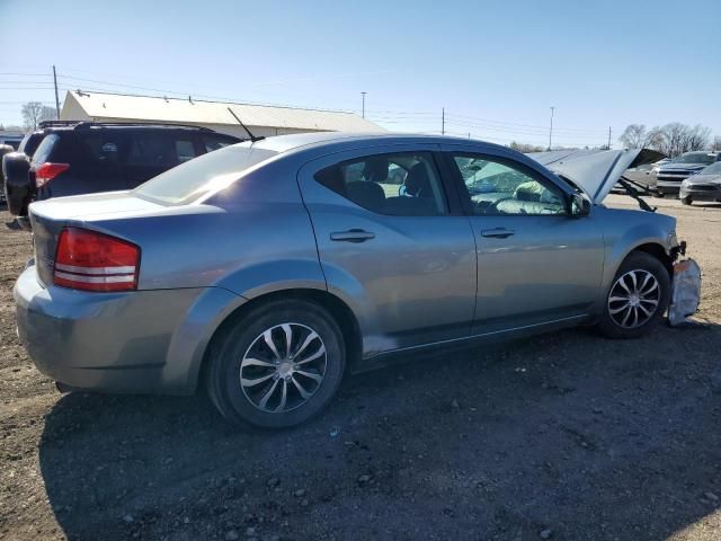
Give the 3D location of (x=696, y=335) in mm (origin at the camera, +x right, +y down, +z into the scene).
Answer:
(2909, 560, 4723)

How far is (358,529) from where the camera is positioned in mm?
2346

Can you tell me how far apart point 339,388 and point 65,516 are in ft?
5.66

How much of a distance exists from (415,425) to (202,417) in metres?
1.26

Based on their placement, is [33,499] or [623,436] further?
[623,436]

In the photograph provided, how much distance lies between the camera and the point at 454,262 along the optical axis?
3.42 m

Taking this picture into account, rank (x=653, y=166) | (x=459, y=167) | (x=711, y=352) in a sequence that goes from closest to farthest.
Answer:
(x=459, y=167)
(x=711, y=352)
(x=653, y=166)

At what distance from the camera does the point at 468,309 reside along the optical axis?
357cm

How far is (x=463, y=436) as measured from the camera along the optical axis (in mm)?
3084

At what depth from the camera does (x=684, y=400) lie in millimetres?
3555

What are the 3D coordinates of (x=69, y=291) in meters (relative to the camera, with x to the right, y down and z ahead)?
(-1.40, 0.10, 2.62)

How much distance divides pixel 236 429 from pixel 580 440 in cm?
194

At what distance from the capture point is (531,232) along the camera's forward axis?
12.4 feet

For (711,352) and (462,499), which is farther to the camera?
(711,352)

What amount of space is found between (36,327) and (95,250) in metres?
0.52

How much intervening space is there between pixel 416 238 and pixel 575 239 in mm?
1427

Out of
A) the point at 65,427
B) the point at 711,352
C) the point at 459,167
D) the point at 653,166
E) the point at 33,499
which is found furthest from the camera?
the point at 653,166

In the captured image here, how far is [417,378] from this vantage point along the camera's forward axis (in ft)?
12.6

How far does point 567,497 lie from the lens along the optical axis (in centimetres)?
256

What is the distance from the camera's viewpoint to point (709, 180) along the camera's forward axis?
17188 millimetres

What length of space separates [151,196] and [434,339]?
6.45ft

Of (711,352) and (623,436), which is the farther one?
(711,352)

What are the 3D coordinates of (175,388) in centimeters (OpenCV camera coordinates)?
(-96, 61, 283)
